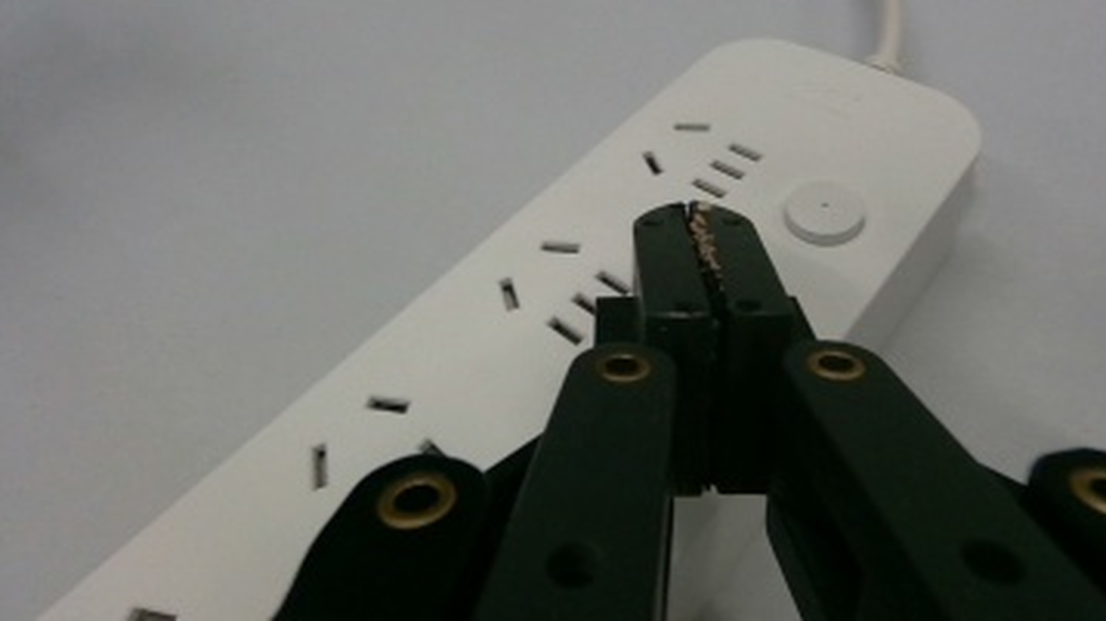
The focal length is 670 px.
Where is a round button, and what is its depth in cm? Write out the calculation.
Position in the image: (823, 208)
Edge pixels: (786, 214), (863, 214)
Apparent size = 863 - 786 = 77 px
Physical size ≈ 1.4 cm
Distance = focal length * physical size / apparent size = 670 * 1.4 / 77 = 12.2 cm
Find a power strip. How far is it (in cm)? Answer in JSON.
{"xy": [792, 134], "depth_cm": 14.8}
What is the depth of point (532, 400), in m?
0.111
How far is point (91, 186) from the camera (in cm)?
22.2
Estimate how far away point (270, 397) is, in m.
0.156
